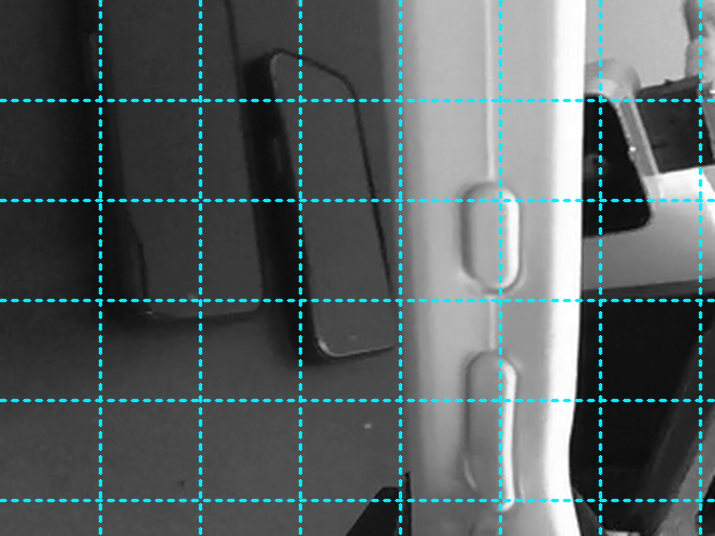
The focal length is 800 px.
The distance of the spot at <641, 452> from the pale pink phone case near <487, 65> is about 18.0 centimeters.
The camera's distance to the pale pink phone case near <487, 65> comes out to 5.3 centimeters.
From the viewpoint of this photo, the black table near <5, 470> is 24.7 centimeters away.
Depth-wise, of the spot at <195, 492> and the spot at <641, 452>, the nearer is the spot at <641, 452>.
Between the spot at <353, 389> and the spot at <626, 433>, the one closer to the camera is the spot at <626, 433>.
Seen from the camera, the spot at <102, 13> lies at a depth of 29.4 centimeters.
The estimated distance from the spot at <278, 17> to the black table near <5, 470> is 25.2 centimeters.
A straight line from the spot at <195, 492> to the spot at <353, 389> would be 11.4 centimeters long.
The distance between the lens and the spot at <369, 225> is 42.0 centimeters.
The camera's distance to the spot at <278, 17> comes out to 40.7 centimeters.
